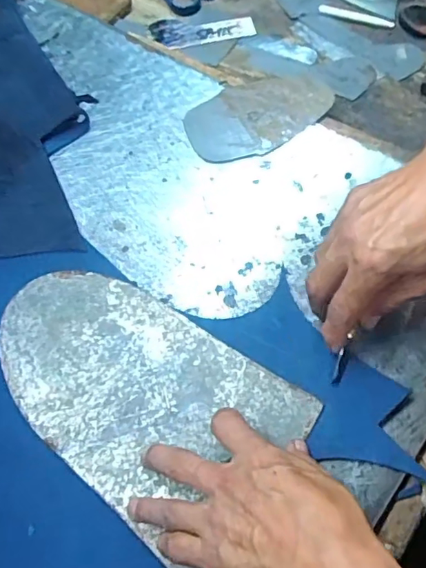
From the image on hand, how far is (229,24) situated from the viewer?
24.31 inches

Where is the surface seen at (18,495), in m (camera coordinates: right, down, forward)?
(-0.138, 0.150, 0.370)

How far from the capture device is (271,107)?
0.52 metres

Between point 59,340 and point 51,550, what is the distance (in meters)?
0.15

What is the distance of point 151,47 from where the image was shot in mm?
581

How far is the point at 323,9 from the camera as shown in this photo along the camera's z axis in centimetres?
62.2

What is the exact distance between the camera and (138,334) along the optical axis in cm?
41.5

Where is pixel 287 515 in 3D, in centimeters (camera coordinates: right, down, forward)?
(3.7, 11.5, 25.9)

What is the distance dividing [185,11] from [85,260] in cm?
37.7

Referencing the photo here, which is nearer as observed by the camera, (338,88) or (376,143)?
(376,143)

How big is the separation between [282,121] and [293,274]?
171 millimetres

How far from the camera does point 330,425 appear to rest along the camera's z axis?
37.2 cm

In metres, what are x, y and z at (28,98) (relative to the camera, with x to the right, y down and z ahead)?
(-0.191, -0.191, 0.534)

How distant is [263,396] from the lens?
1.266 feet

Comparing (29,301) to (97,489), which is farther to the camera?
(29,301)

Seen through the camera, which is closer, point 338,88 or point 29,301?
point 29,301

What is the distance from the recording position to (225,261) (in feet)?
1.47

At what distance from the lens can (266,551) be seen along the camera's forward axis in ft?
0.85

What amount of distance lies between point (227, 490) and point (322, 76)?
1.521 feet

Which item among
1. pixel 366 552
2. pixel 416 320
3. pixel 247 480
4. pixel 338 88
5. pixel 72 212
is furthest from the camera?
pixel 338 88

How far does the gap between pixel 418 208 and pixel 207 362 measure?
0.19 meters

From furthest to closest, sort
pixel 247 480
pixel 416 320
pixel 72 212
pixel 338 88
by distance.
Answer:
pixel 338 88 > pixel 72 212 > pixel 416 320 > pixel 247 480

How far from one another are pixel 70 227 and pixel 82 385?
15.0 cm
